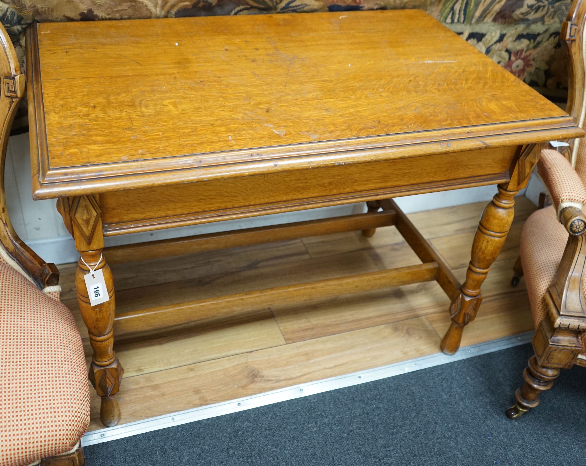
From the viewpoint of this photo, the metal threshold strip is 2.0 m away.
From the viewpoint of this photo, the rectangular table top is 1.7 m away.
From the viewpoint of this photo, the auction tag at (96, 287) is 1.6 m away.
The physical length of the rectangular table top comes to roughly 1.1 m.
